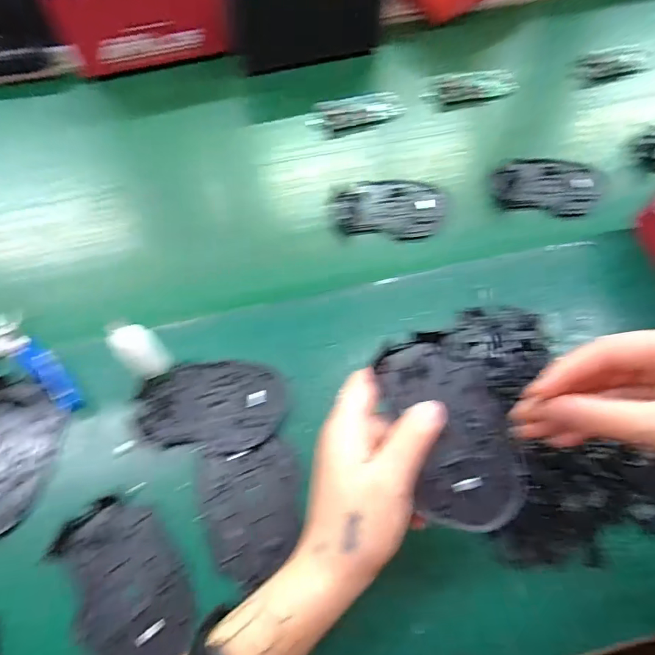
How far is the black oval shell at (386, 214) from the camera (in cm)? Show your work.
Endpoints: (328, 208), (445, 208)
Real size ~ 11.8 cm
Apparent size = 445 - 328 = 117 px
Focal length ~ 430 px
Depth = focal length * real size / apparent size = 430 * 11.8 / 117 = 43.4 cm
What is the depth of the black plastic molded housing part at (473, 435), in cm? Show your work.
Endpoints: (425, 341), (487, 532)
Real size ~ 12.1 cm
Apparent size = sqrt((487 - 425)**2 + (532 - 341)**2) = 201 px
Depth = focal length * real size / apparent size = 430 * 12.1 / 201 = 25.9 cm
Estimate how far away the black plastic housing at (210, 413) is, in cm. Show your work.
Endpoints: (135, 407), (288, 407)
Real size ~ 12.1 cm
Apparent size = 288 - 135 = 153 px
Depth = focal length * real size / apparent size = 430 * 12.1 / 153 = 34.0 cm
